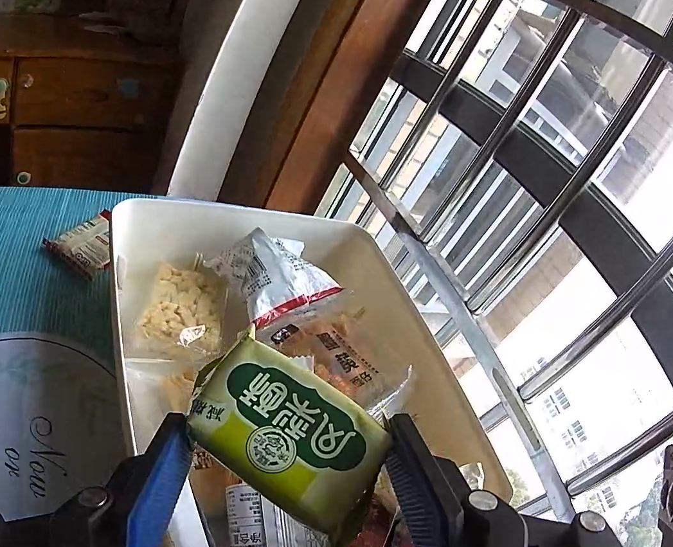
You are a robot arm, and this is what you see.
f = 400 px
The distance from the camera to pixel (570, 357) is 333 mm.
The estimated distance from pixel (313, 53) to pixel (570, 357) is 541 mm.
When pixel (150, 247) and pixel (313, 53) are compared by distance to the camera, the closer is pixel (150, 247).
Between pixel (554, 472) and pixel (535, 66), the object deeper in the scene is pixel (535, 66).
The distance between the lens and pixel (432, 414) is 311 mm.
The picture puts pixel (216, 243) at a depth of 342 mm.
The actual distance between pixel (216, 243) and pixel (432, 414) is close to 238 mm.
